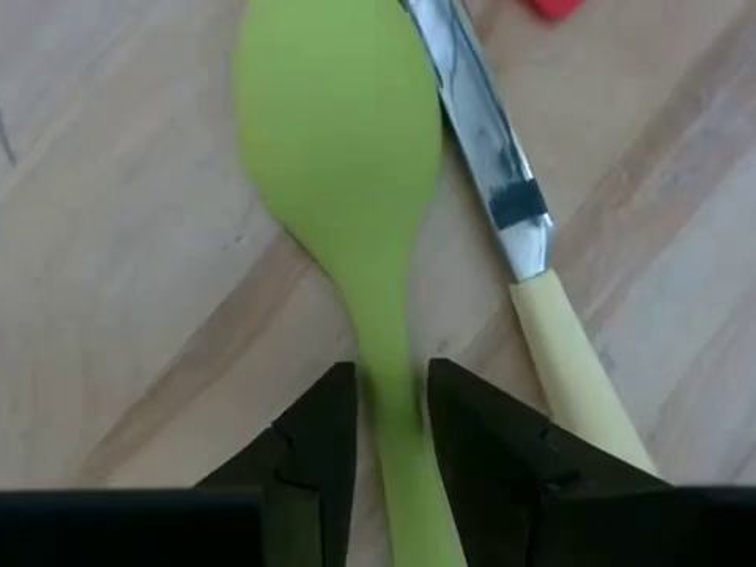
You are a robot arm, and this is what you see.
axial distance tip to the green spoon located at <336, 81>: 1.1 cm
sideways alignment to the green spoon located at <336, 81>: Left: 1.1 cm
